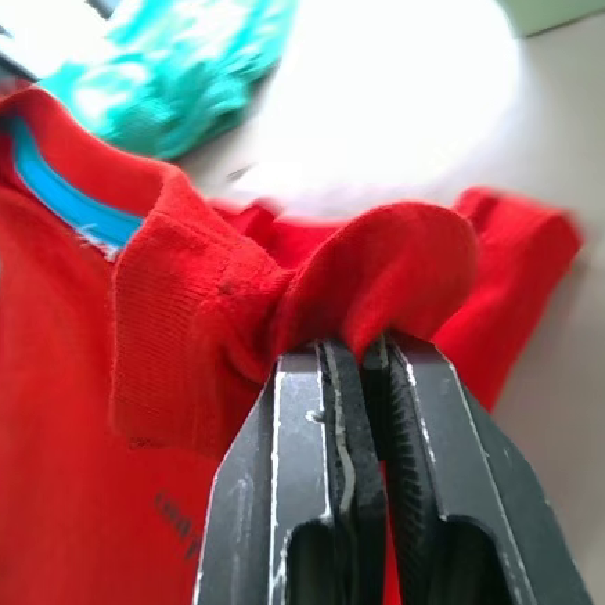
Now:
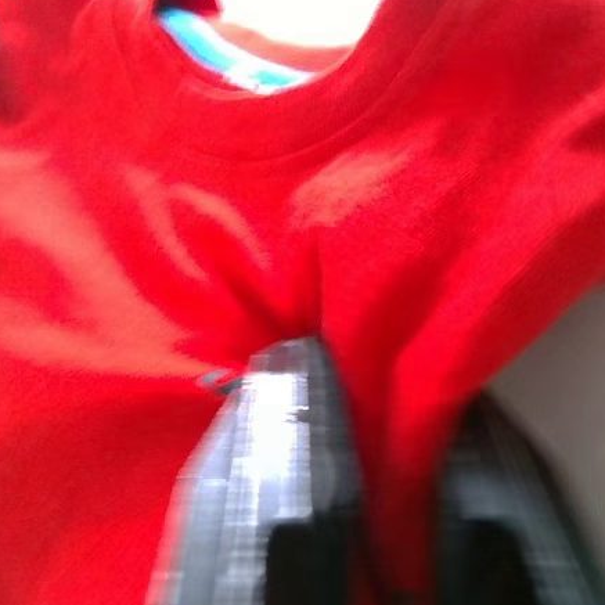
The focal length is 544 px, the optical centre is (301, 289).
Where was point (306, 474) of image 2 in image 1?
moved
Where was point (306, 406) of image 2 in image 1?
moved
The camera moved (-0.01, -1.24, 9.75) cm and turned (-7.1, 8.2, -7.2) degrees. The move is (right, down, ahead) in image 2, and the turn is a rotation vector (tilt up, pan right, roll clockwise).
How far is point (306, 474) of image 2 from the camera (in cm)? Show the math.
In image 1: it moved, so can't triangulate
Depth ≈ 6.0 cm
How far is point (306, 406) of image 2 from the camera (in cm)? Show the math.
In image 1: it moved, so can't triangulate
Depth ≈ 6.5 cm
